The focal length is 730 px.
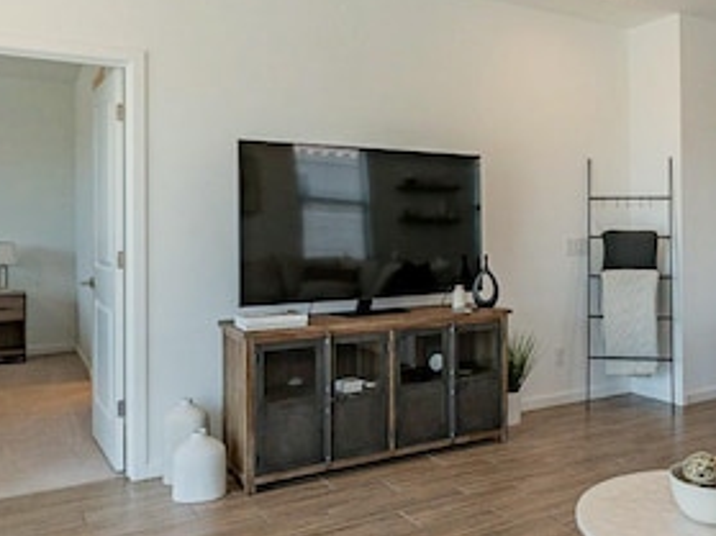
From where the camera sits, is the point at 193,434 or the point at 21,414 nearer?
the point at 193,434

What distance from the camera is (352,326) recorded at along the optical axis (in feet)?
12.2

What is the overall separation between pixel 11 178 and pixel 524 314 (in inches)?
218

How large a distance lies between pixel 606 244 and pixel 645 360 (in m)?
0.82

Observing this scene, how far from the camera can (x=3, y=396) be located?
19.5 feet

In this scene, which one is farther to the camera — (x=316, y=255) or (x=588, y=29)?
(x=588, y=29)

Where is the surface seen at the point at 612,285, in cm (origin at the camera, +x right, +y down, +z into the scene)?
(173, 12, 473)

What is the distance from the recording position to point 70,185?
8.11 metres

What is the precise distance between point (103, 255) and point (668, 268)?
358 cm

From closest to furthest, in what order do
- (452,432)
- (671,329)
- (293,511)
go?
(293,511) → (452,432) → (671,329)

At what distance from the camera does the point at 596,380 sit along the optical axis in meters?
5.08

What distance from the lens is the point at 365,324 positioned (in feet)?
12.3

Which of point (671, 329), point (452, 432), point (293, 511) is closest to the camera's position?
point (293, 511)

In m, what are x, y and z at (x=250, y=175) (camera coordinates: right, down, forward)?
(-0.50, -0.46, 3.75)

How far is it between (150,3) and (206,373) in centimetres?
187

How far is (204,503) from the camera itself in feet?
11.6

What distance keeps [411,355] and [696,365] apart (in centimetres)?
228

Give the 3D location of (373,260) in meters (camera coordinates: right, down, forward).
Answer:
(0.11, -0.05, 4.00)

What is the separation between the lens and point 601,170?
16.5ft

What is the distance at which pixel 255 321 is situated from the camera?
12.1 ft

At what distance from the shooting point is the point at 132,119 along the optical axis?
12.4 feet

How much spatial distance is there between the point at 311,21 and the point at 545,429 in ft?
8.99
